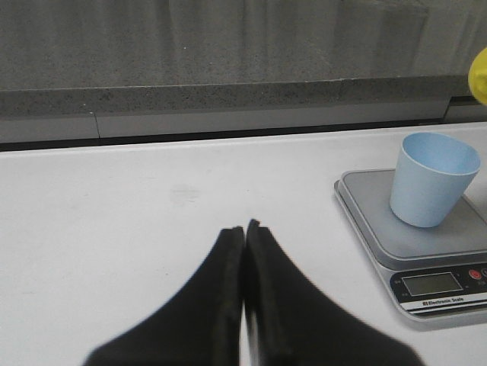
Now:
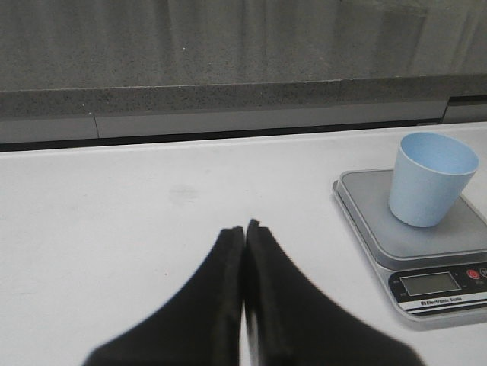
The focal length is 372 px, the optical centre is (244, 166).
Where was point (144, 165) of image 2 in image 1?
[145, 165]
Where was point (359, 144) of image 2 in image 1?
[360, 144]
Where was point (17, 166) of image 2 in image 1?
[17, 166]
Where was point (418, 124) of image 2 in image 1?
[420, 124]
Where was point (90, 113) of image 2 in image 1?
[91, 113]
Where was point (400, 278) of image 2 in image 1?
[402, 278]
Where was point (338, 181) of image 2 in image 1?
[340, 180]
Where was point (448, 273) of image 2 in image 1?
[450, 273]
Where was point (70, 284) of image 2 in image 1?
[71, 283]
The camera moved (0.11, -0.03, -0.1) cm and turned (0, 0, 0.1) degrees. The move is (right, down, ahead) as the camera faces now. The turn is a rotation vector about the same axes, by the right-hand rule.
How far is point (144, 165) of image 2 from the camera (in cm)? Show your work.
In image 1: (145, 165)
Lens distortion: small
Corrected for the turn = (145, 165) rotated by (0, 0, -0.1) degrees = (145, 165)
Shift in x = 145 - 144 = 1 px, too small to triangulate
Estimated depth ≈ 53.9 cm
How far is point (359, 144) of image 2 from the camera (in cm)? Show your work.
In image 1: (360, 144)
Lens distortion: small
Corrected for the turn = (360, 144) rotated by (0, 0, -0.1) degrees = (360, 144)
Shift in x = 360 - 359 = 1 px, too small to triangulate
Estimated depth ≈ 59.8 cm
